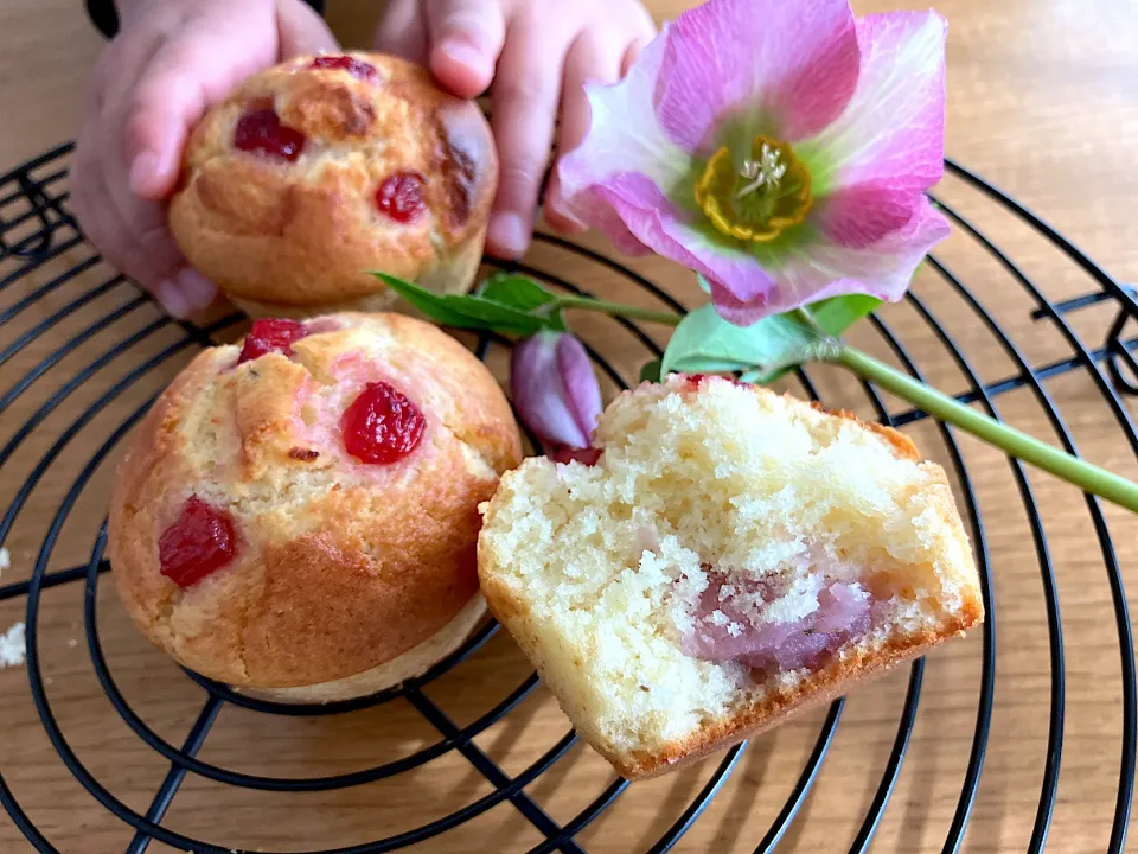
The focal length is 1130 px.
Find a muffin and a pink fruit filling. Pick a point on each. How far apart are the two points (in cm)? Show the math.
Muffin: at (723, 568), depth ≈ 15.4 cm
Pink fruit filling: at (778, 639), depth ≈ 14.9 cm
Difference in the image plane ≈ 1.1 cm
Depth difference = 15.4 - 14.9 = 0.5 cm
Straight-line distance = √(difference in the image plane² + depth difference²) = √(1.1² + 0.5²) = 1.2 cm
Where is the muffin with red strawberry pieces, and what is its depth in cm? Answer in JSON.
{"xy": [312, 505], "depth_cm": 16.0}
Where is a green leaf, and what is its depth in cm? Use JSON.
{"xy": [761, 339], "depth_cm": 17.1}
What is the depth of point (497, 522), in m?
0.158
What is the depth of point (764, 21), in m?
0.156
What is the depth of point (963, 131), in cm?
24.0
